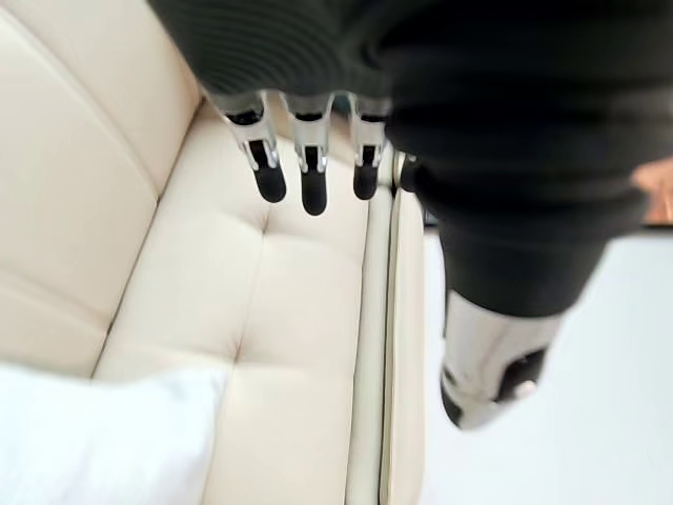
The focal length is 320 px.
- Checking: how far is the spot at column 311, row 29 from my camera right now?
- 6.6 cm
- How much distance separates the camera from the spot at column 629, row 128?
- 5.1 cm
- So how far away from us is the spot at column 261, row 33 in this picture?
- 7.0 cm
